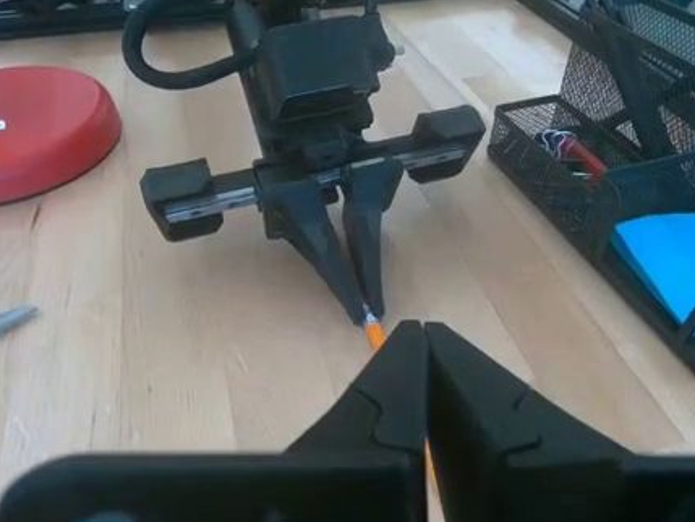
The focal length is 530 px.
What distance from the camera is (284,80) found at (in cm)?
23.5

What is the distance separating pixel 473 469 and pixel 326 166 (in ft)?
0.741

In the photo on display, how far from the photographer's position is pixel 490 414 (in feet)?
0.213

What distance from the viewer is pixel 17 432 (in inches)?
9.28

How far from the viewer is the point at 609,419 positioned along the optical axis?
231 millimetres

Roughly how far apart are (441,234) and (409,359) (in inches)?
9.69

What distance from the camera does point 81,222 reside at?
336mm

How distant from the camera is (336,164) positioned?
11.06 inches

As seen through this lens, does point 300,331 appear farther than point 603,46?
No

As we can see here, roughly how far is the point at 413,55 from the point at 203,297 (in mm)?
334

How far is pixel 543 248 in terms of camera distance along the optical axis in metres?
0.311

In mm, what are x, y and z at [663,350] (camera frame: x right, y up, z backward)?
(160, -46, -256)

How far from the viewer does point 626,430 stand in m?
0.227

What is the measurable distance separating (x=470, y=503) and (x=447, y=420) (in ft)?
0.044

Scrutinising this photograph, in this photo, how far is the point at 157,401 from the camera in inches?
9.64

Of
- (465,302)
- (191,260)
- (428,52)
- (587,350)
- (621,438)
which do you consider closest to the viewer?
(621,438)

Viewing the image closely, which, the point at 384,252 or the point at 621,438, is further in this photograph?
the point at 384,252

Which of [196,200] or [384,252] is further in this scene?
[384,252]

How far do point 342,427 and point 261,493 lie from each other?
0.029 metres

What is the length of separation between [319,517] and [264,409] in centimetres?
21.4

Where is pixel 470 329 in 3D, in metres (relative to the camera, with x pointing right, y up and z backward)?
(0.064, -0.036, -0.270)

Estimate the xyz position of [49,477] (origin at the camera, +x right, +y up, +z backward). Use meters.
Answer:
(-0.020, -0.014, -0.036)

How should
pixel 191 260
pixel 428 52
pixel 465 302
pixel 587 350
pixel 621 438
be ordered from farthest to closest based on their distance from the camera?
pixel 428 52 → pixel 191 260 → pixel 465 302 → pixel 587 350 → pixel 621 438
